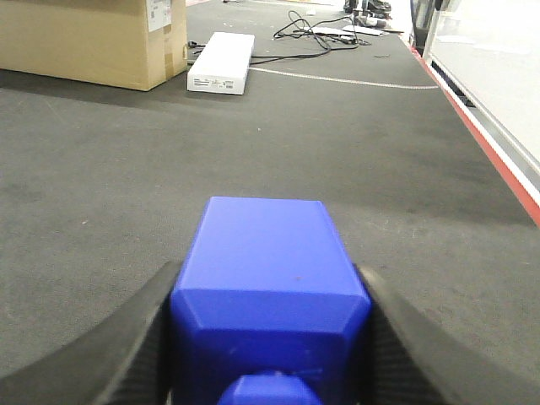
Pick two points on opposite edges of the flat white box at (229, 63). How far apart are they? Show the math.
Physical size ≈ 14.2 cm
Edges: (195, 61), (249, 65)
Size in pixels = sqrt((249 - 195)^2 + (65 - 61)^2) = 54 px
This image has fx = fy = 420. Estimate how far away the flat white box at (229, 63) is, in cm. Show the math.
Depth = focal length * physical size / size in pixels = 420 * 14.2 / 54 = 110.4 cm
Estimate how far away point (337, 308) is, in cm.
9.4
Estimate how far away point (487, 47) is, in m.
1.035
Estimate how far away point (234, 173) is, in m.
0.674
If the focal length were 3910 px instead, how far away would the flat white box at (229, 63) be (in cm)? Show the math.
Depth = focal length * physical size / size in pixels = 3910 * 14.2 / 54 = 1028.2 cm
